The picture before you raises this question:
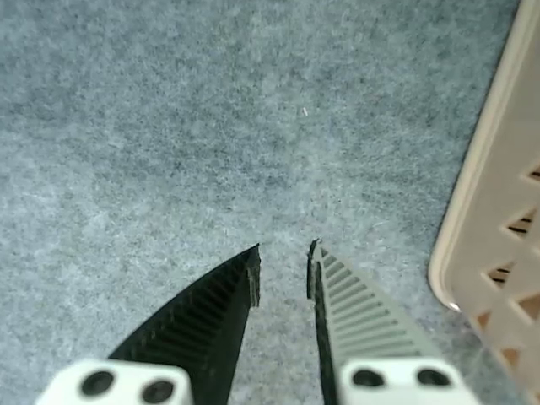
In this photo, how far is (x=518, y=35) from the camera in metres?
0.11

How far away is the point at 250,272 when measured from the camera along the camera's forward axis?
0.385 feet

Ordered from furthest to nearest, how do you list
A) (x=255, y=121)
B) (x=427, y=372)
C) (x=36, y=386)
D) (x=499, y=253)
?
(x=36, y=386), (x=255, y=121), (x=499, y=253), (x=427, y=372)

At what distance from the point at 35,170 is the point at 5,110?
22 mm

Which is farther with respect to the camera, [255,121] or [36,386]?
[36,386]

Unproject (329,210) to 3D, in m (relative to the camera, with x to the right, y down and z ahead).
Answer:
(0.021, 0.003, 0.136)

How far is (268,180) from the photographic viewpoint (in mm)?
133

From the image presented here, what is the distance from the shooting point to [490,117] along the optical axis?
4.74 inches

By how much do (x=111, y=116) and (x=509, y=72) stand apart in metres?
0.13

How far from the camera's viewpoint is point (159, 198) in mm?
136

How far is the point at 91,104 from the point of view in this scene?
0.419 ft

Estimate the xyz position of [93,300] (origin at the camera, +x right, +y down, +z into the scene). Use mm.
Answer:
(-69, 38, 150)

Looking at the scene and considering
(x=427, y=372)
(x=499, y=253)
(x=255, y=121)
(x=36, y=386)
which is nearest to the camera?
(x=427, y=372)

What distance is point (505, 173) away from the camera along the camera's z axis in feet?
0.36

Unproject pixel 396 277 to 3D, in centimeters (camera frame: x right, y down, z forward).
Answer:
(4.7, 2.8, 14.2)

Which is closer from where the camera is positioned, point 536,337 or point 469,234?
point 536,337

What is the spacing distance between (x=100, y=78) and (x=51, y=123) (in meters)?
0.02

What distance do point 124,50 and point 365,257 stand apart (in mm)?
109

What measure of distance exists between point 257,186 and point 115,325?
0.266ft

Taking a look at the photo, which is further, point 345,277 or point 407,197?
point 407,197

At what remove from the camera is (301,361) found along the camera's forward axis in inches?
6.06

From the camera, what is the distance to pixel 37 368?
15.9 centimetres
